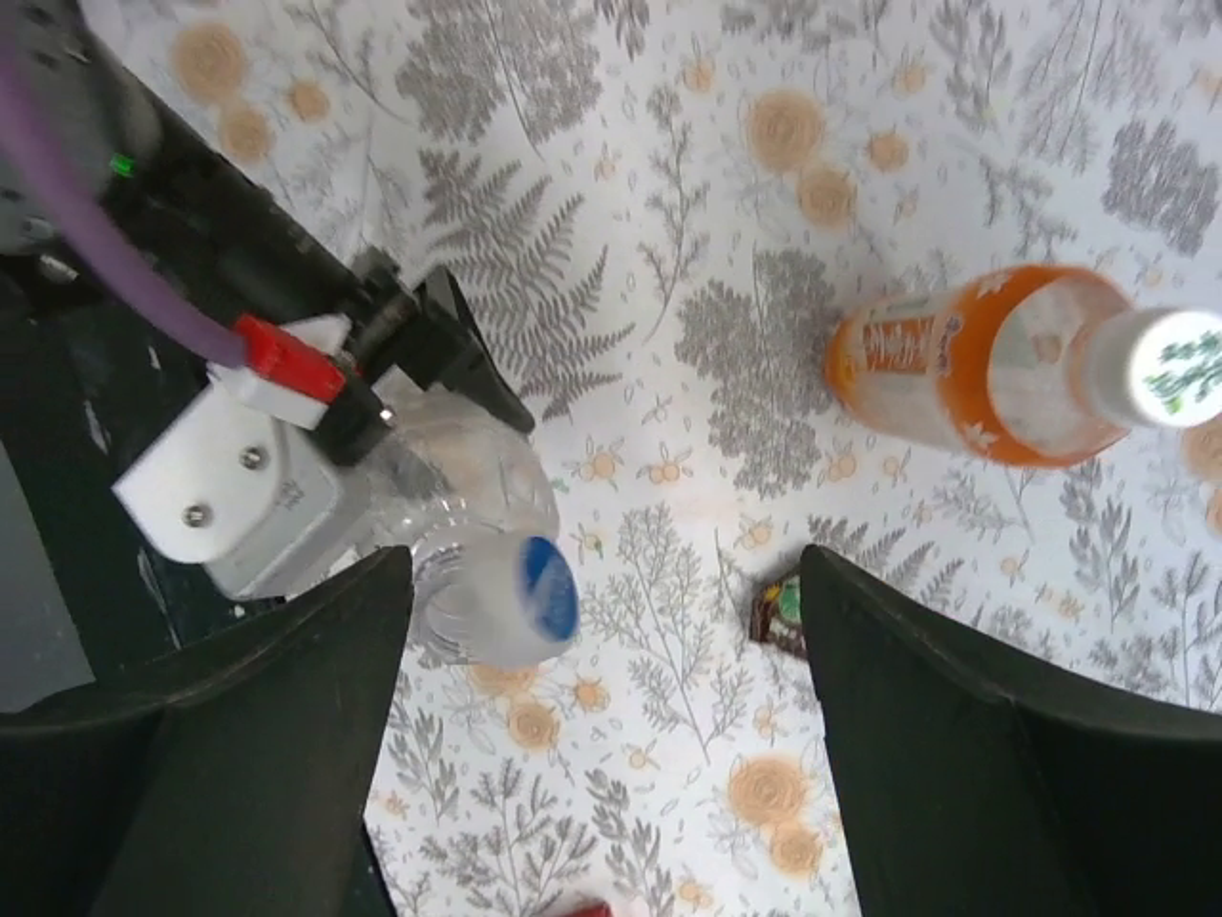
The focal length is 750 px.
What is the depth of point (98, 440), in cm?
41.7
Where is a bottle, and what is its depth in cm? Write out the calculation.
Position in the image: (1028, 367)
Edges: (1023, 266), (1023, 465)
Span in the image = 465 − 266 = 199 px
True span ≈ 6.3 cm
Distance from the camera = focal length × true span ÷ span in the image = 750 × 6.3 ÷ 199 = 23.7 cm
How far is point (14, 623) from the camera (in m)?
0.433
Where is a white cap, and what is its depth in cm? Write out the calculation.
Position in the image: (1152, 373)
Edges: (1153, 310), (1153, 425)
Span in the image = 425 − 310 = 115 px
True span ≈ 2.8 cm
Distance from the camera = focal length × true span ÷ span in the image = 750 × 2.8 ÷ 115 = 18.3 cm
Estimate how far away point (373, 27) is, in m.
0.384
